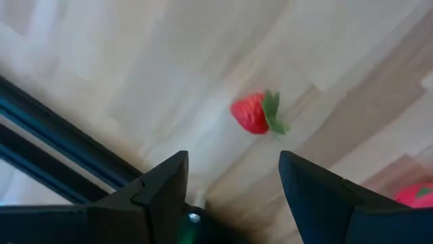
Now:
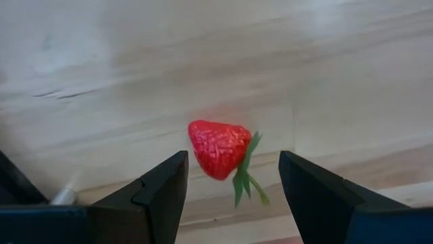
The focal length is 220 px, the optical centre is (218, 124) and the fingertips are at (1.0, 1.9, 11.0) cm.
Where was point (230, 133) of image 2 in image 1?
[251, 101]
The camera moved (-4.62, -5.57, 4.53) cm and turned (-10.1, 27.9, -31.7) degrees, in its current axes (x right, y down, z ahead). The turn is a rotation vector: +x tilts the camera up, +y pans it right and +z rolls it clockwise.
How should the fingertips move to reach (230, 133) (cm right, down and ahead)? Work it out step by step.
Match in image 1: (251, 101)
Lens distortion: small
Corrected for the turn = (251, 101) rotated by (10.1, -27.9, 31.7) degrees = (165, 52)
Shift in y = 52 - 133 = -81 px
Pixels from centre = 52 - 124 = -72 px
Depth = (focal length · move down - pixels from centre · move ahead) / shift = (220 · (-5.57) - (-72) · 4.53) / (-81) = (-1225.4 - (-326.16)) / (-81) = -899.24 / (-81) = 11.1 cm
Right of the camera = (x - centre x) · depth / focal length = (230 - 218) · 11.1 / 220 = 0.6 cm
Down from the camera = (y - centre y) · depth / focal length = (133 - 124) · 11.1 / 220 = 0.5 cm
From the fingertips = (right, down, depth) - fingertips = (0.6, 0.5, 11.1) - (1.0, 1.9, 11.0) = (-0.4, -1.4, 0.1) cm
Would the fingertips close on that exact spot? maybe
